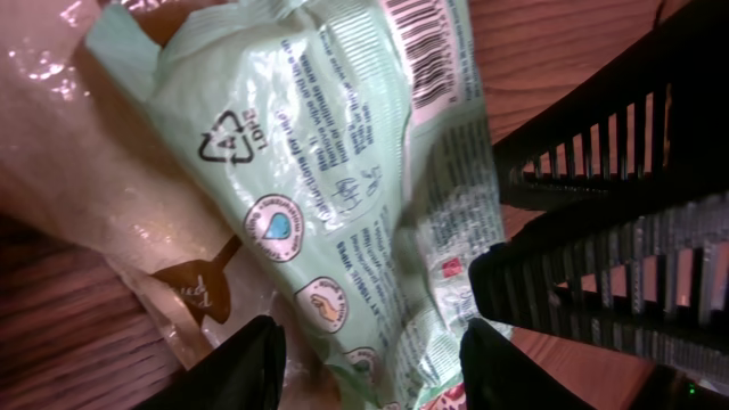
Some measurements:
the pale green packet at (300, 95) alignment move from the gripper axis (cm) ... left: 1, then up: 6
